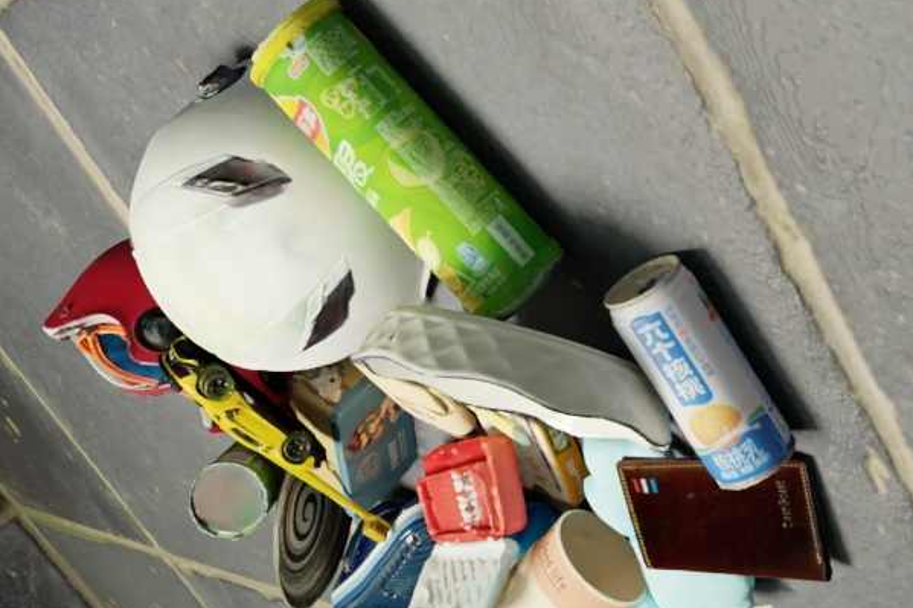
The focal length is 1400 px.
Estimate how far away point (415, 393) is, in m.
1.072
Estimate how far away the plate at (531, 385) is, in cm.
86.8
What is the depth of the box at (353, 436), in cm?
118.4
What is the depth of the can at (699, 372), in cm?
80.5
